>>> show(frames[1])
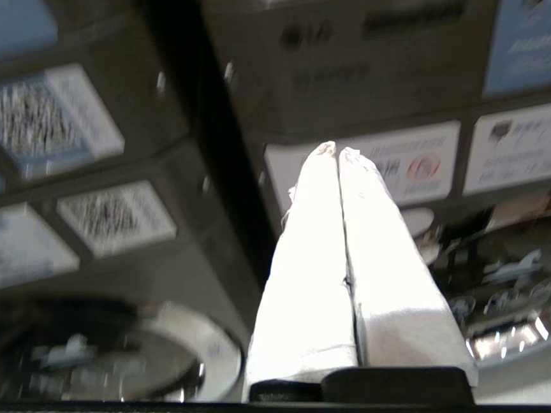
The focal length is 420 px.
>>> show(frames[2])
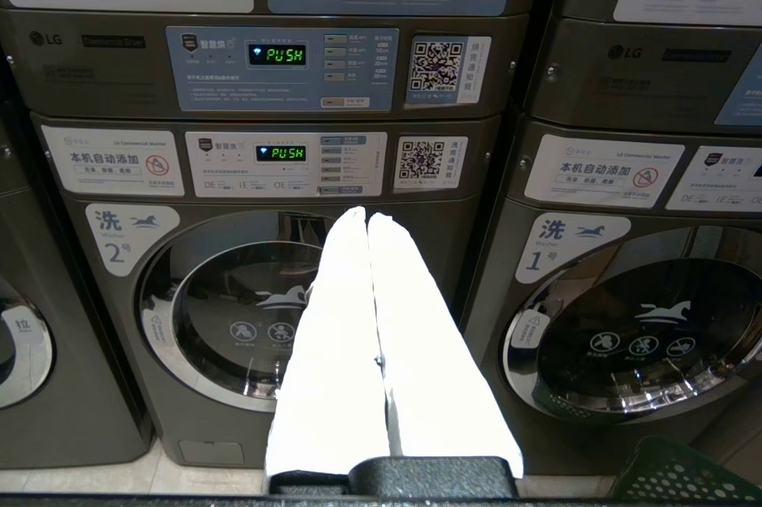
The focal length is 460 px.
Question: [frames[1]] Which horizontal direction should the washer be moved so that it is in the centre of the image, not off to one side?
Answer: right

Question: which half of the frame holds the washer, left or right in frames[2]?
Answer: right

